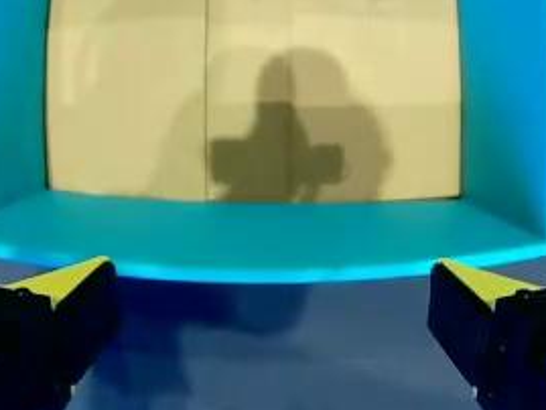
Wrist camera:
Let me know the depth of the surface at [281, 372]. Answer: Around 39.1 centimetres.
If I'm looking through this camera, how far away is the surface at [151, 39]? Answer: Maybe 31.6 centimetres.
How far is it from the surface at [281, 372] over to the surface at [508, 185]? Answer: Straight line: 26.0 centimetres.
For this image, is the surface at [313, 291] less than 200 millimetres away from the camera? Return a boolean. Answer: False
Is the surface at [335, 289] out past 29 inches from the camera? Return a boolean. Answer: False
